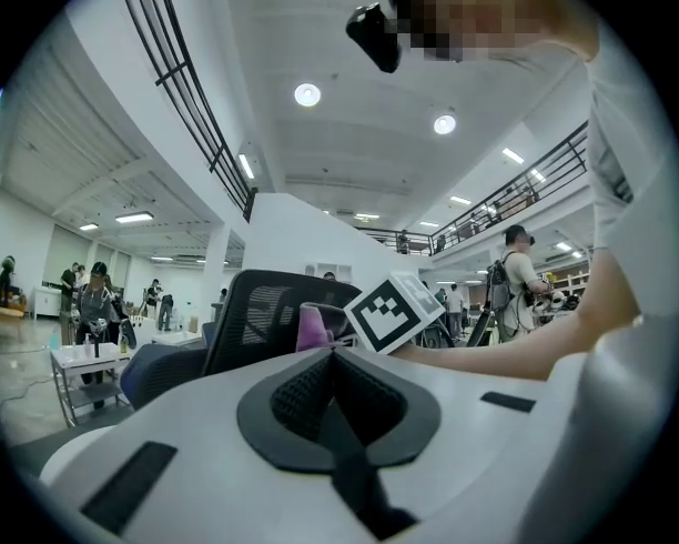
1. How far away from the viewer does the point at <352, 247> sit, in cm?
331.0cm
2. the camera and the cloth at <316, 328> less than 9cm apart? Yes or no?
no
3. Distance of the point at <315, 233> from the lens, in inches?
128.8in
